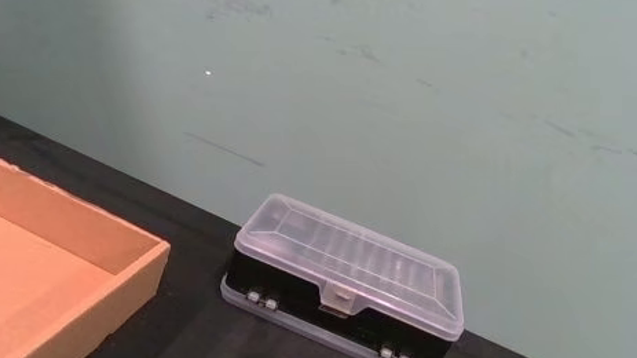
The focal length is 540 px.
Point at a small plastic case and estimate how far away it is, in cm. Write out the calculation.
Pixel: (346, 282)
Edge pixels: (234, 239), (459, 335)
Span in pixels = sqrt((459 - 234)**2 + (335 - 239)**2) = 245 px
Real span ~ 15.3 cm
Depth = focal length * real span / span in pixels = 540 * 15.3 / 245 = 33.7 cm
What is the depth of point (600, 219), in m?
0.612
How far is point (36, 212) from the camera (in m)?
0.359
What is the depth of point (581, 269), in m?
0.639
